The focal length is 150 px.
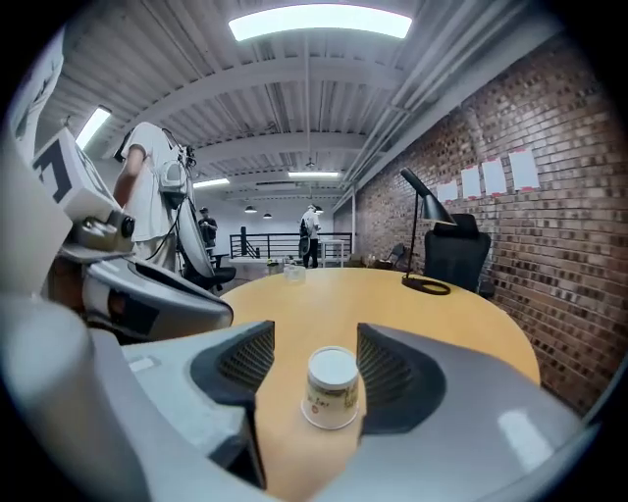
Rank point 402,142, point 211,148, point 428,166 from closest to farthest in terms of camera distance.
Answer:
1. point 428,166
2. point 402,142
3. point 211,148

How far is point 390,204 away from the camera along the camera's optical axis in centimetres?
273.8

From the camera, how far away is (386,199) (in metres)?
2.891

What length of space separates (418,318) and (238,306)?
1.787ft

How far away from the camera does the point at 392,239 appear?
2.656 meters

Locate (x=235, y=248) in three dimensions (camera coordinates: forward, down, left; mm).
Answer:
(4984, -49, 2879)

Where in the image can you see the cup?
(332, 388)

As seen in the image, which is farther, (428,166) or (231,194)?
(231,194)

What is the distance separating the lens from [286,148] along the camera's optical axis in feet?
8.395

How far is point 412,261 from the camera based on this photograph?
6.727 feet

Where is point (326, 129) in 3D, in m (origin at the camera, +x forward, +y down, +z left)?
(2.486, -2.412, -0.217)

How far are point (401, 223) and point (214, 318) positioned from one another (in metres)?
2.817

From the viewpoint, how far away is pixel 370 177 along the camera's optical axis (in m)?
3.654

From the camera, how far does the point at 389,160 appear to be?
2590 mm

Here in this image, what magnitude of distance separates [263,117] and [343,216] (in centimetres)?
406.4

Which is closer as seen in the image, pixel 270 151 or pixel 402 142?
pixel 402 142

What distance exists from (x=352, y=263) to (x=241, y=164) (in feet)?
14.356

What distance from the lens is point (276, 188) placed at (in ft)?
15.714
